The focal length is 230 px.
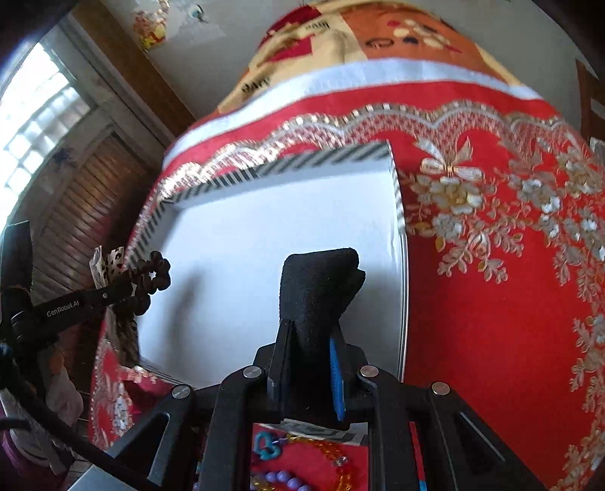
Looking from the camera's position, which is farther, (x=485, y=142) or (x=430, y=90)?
(x=430, y=90)

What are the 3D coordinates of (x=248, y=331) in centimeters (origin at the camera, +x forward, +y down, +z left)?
(18.1, 5.2, 4.5)

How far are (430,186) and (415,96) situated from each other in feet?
0.436

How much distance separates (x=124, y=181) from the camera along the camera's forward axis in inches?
17.67

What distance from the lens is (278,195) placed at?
0.244m

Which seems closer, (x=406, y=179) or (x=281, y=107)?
(x=406, y=179)

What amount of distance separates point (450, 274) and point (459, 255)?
19 millimetres

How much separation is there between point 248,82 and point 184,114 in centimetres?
44.1

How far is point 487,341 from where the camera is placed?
0.371ft

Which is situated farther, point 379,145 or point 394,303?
point 379,145

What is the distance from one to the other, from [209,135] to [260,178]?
17.8cm

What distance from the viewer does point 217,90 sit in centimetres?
51.7

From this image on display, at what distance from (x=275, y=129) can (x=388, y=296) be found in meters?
0.248

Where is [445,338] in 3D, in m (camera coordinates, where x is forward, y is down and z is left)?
(0.127, 0.047, -0.092)

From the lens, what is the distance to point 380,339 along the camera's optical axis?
5.60 inches

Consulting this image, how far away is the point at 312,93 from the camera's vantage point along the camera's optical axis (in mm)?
244

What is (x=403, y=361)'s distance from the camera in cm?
10.2

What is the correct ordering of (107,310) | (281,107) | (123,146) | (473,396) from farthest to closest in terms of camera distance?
(123,146), (281,107), (107,310), (473,396)

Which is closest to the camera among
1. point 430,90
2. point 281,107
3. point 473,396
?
point 473,396

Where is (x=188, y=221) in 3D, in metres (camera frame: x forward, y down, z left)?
(0.299, -0.066, 0.166)

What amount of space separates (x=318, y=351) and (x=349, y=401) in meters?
0.041

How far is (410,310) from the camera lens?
14.5cm

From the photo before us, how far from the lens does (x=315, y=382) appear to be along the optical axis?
102 millimetres
